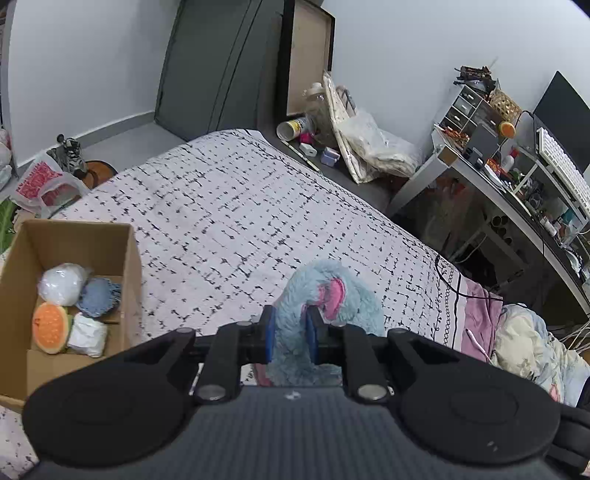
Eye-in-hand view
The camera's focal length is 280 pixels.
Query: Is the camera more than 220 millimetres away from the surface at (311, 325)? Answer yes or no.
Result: No.
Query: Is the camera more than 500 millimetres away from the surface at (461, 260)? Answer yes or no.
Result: Yes.
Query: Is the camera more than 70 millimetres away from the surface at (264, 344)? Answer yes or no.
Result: Yes.
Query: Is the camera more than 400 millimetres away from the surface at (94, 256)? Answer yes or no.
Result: No.
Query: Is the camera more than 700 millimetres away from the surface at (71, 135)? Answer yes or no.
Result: Yes.
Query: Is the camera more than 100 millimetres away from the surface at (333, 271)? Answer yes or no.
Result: Yes.
